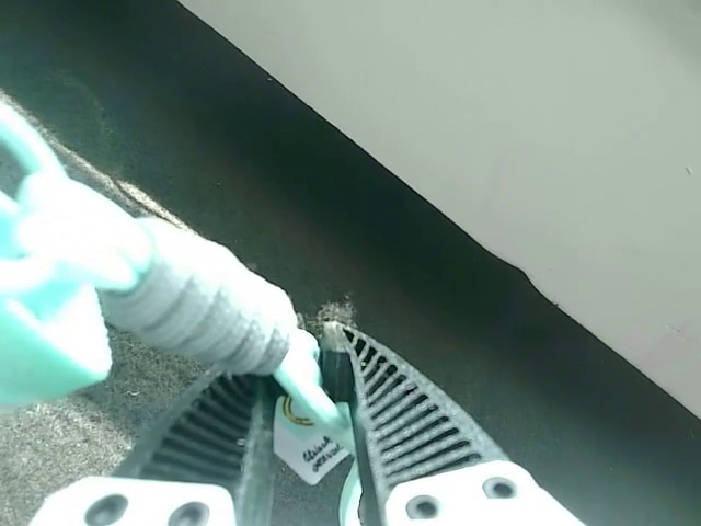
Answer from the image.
(1) Which is closer: the point at (663,56), the point at (233,436)?
Solution: The point at (233,436).
(2) Which is closer: the point at (531,55), the point at (6,59)?
Solution: The point at (6,59).
(3) Which is closer: the point at (502,39), the point at (139,299)?
Solution: The point at (139,299).
